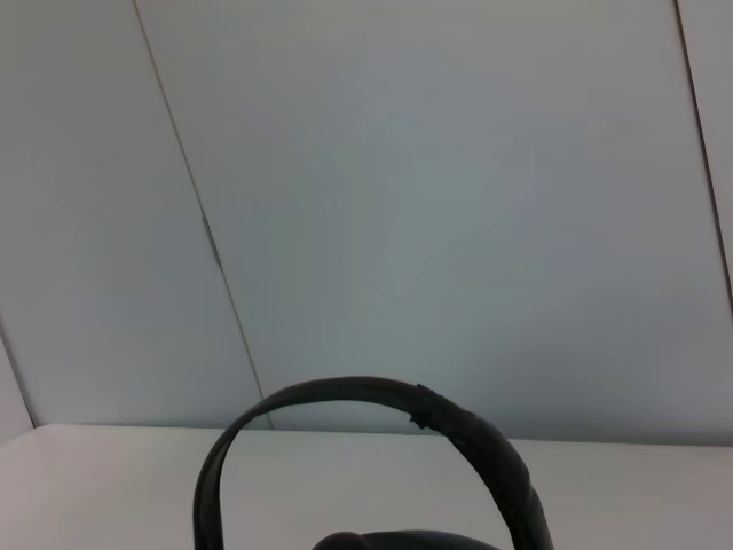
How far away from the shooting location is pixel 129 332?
713 millimetres

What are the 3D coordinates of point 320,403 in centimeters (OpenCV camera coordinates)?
(-4.7, 11.2, 60.8)

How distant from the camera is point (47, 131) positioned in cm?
68.0

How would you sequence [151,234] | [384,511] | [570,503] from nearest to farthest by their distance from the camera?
[570,503] → [384,511] → [151,234]

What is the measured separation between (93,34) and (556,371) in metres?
0.480

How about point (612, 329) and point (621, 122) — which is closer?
point (621, 122)

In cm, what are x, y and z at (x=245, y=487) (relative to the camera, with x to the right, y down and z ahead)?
(-9.7, 16.0, 52.8)

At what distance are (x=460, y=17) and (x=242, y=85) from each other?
19.1 cm

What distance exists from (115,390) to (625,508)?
562 mm

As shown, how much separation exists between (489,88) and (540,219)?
0.295 ft

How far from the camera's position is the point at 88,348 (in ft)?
2.486

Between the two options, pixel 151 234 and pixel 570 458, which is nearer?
pixel 570 458

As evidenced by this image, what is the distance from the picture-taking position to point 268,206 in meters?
0.571

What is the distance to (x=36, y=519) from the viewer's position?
57.2cm

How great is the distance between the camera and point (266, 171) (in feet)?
1.840

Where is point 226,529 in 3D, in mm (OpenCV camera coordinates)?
(-99, 171, 470)

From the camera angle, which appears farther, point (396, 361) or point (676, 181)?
point (396, 361)

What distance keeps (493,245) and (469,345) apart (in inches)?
3.18

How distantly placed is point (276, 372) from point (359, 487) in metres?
0.174

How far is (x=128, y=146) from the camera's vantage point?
24.83 inches

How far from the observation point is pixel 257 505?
1.618 ft

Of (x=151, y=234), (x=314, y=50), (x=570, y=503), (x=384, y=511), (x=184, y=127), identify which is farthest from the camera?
(x=151, y=234)

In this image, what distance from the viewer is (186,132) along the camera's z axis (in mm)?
591
